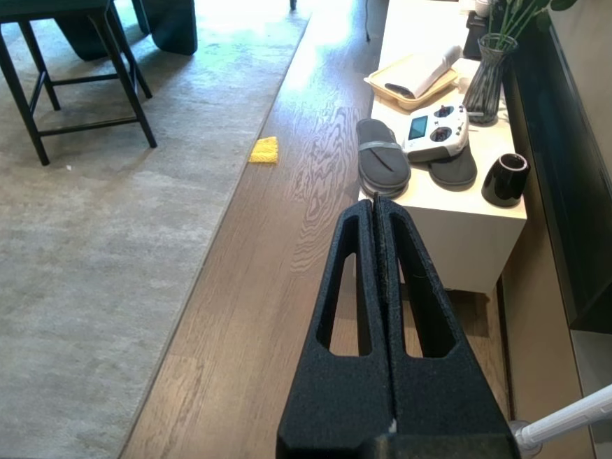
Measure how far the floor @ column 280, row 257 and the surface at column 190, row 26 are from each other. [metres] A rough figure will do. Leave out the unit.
1.35

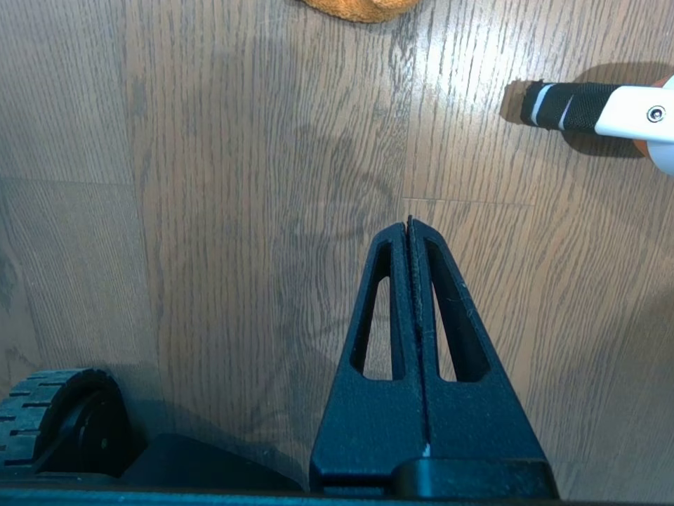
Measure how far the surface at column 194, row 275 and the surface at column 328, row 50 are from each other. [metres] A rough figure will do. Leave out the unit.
0.25

